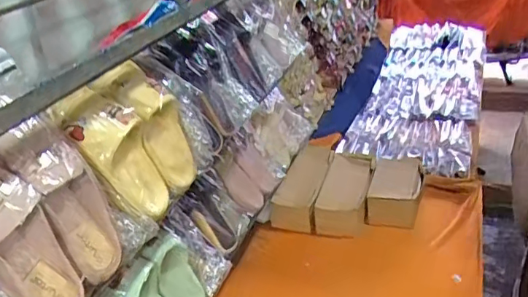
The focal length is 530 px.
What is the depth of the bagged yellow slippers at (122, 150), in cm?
75.9
